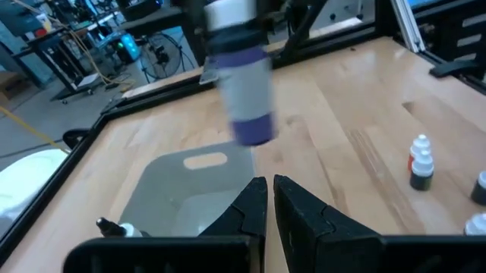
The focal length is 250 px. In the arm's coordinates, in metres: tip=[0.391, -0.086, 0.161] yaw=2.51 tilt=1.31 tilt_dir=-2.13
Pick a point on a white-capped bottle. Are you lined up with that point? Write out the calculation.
White-capped bottle: pixel (421, 145)
Going straight down, the gripper lands: below the picture
Error right in the picture: about 0.141 m
Error up in the picture: about 0.118 m
Picture right, in the arm's axes = (cos(yaw), sin(yaw)) = (cos(2.51), sin(2.51)) = (-0.807, 0.590)
Picture up, in the arm's axes = (-sin(yaw), cos(yaw)) = (-0.590, -0.807)
Move = error right * picture right + error up * picture up = 0.141 * (-0.807, 0.590) + 0.118 * (-0.590, -0.807) = (-0.183, -0.012) m
Goal = tip + move = (0.391, -0.086) + (-0.183, -0.012) = (0.208, -0.098) m
Distance to move = sqrt((-0.183)^2 + (-0.012)^2) = 0.183 m
Lined up (within 0.02 m)? 0.183 >= 0.02, so no
